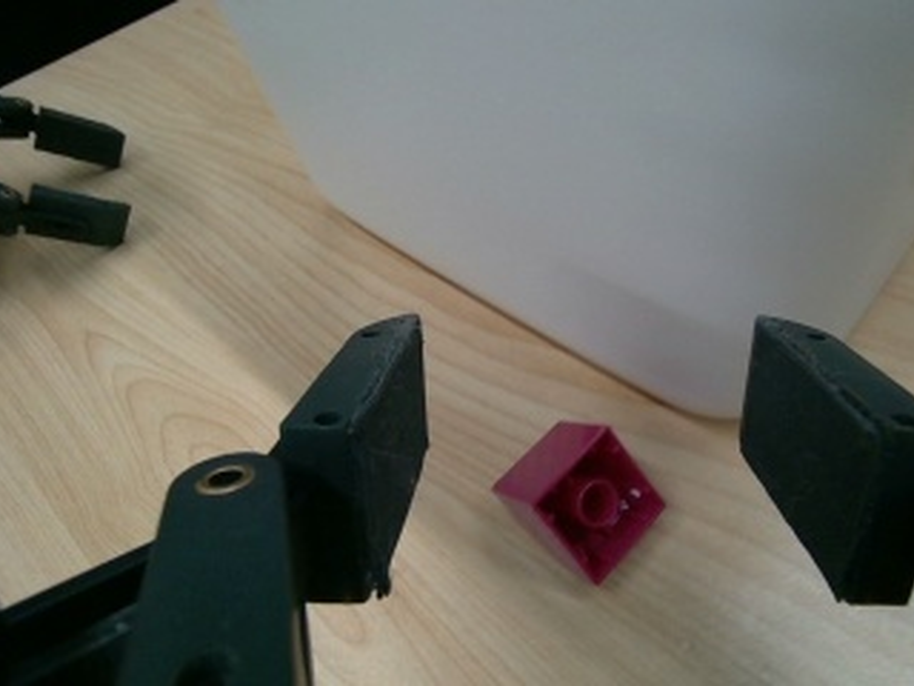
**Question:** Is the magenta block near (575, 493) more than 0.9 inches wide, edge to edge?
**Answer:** yes

